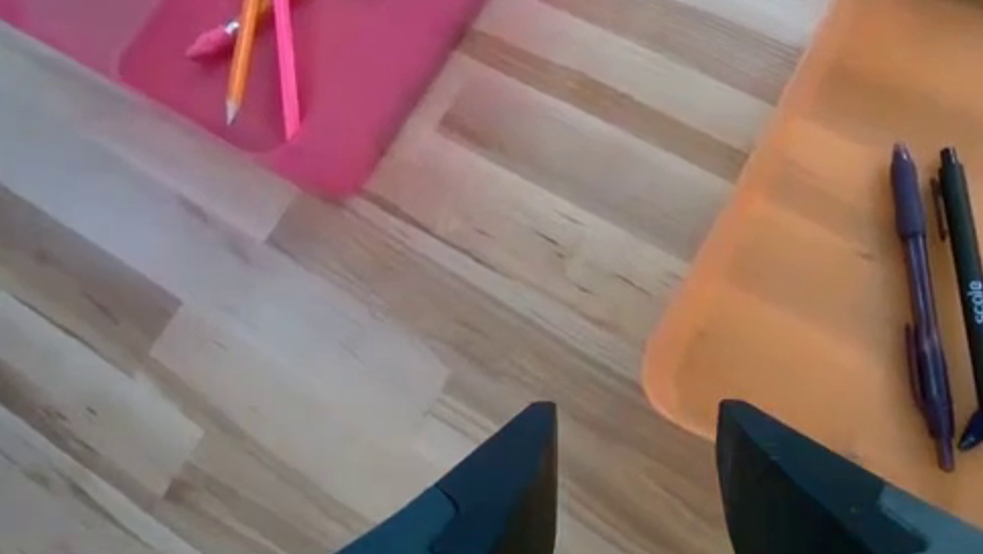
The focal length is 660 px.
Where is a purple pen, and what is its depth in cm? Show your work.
Location: (929, 375)
Edge pixels: (895, 147), (943, 470)
Size in pixels = √((943 - 895)² + (470 - 147)²) = 327 px
Physical size ≈ 14.0 cm
Depth = focal length · physical size / size in pixels = 660 · 14.0 / 327 = 28.3 cm
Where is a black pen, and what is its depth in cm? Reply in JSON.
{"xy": [951, 182], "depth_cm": 28.6}
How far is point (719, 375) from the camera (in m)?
0.29
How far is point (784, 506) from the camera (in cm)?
8.0
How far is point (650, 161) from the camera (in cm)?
31.4
